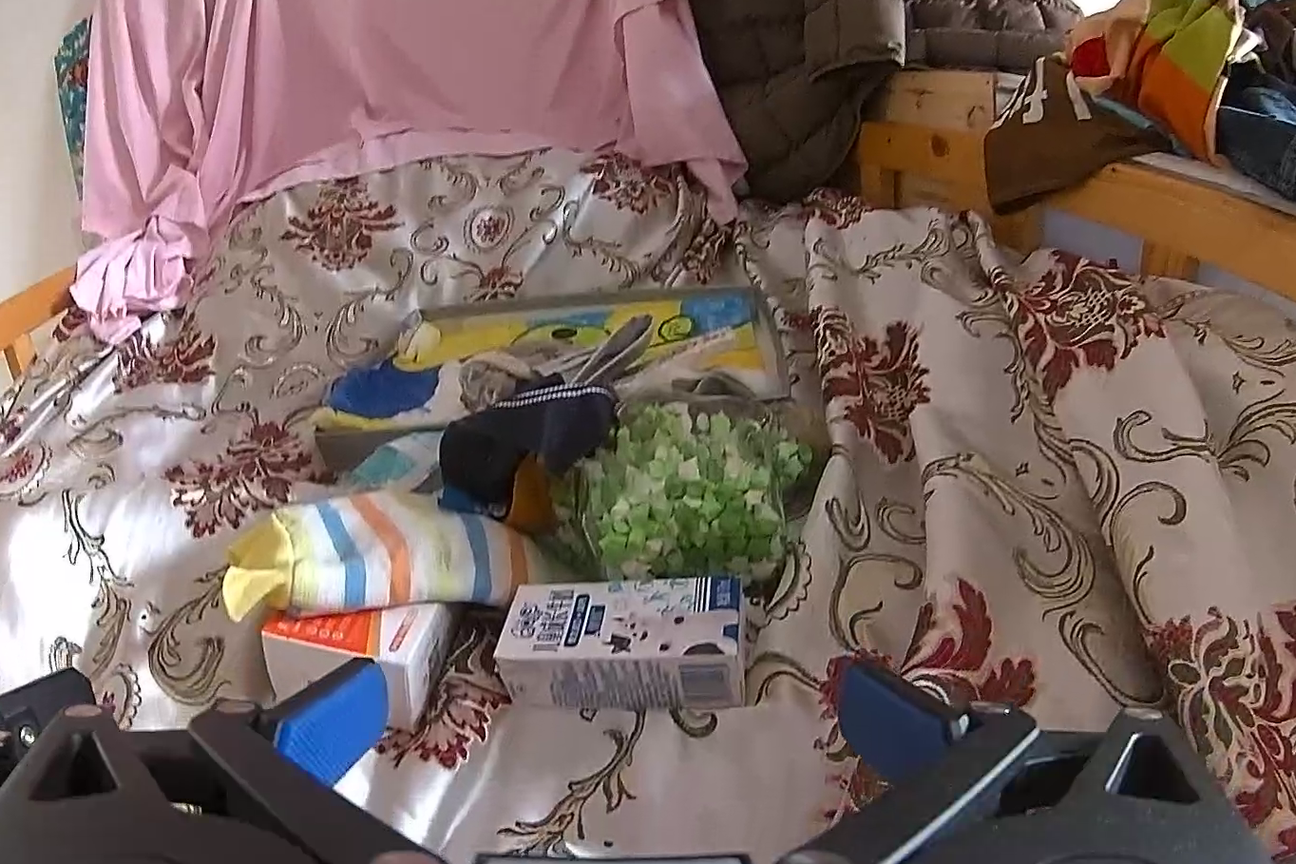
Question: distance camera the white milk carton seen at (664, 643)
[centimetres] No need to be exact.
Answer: Its depth is about 31 centimetres.

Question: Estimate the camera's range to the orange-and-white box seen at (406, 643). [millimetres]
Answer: The camera is 307 millimetres from the orange-and-white box seen at (406, 643).

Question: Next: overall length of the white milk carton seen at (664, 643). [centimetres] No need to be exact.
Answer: Roughly 11 centimetres.

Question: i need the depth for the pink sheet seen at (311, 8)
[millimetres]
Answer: 903 millimetres or so.

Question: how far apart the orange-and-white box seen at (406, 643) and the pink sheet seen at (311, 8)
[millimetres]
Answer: ~1149 millimetres

